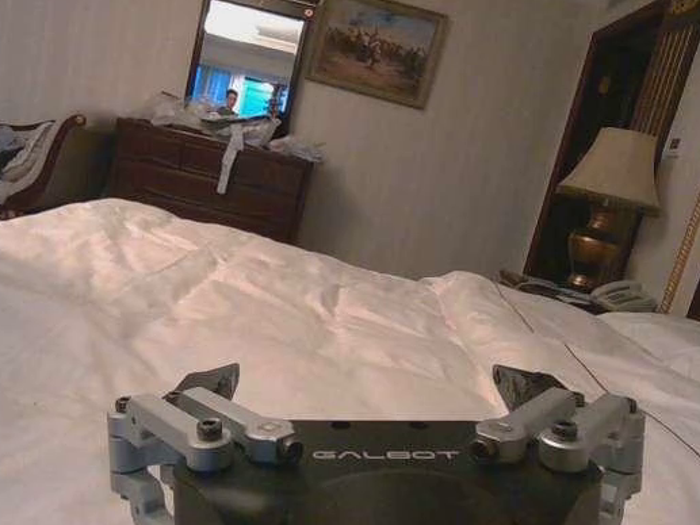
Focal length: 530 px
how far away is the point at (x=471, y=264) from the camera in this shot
3.785 meters.
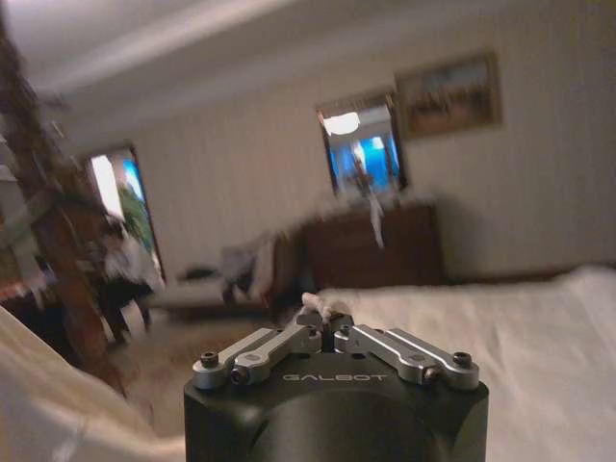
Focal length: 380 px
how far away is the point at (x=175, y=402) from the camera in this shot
2.409 meters.
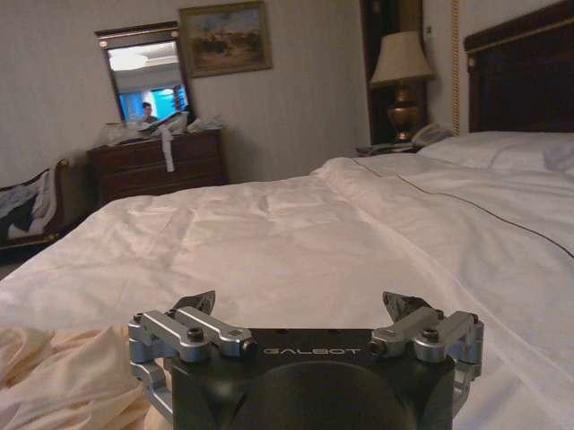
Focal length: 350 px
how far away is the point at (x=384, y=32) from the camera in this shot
3.443 meters.
